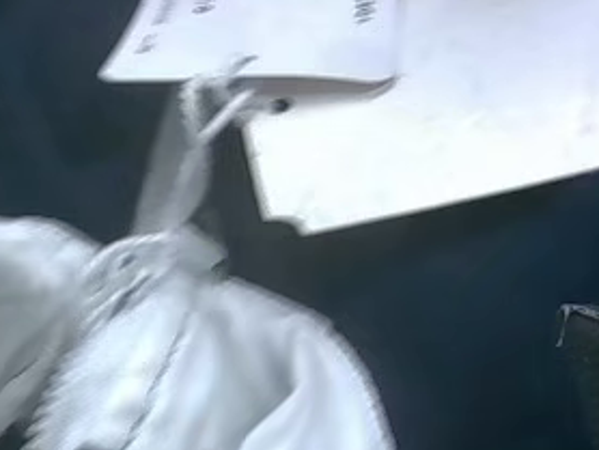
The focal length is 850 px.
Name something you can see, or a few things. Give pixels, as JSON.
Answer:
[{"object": "white collar", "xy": [220, 408]}]

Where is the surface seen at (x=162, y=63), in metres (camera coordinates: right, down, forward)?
(-0.031, -0.036, 0.190)

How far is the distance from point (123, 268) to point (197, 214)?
3.0 centimetres

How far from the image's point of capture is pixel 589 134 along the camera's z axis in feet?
0.57

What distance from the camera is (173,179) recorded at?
17.8cm

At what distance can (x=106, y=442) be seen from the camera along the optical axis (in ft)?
0.42

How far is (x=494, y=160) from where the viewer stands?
171mm

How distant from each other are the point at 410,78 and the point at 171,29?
0.06m

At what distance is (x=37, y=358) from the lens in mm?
136

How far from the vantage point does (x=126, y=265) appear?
147mm

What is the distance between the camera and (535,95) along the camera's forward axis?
0.18m

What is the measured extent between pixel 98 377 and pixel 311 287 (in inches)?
1.79

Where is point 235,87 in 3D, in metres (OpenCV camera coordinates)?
(-0.014, -0.030, 0.187)

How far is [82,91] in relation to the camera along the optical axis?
0.19 meters
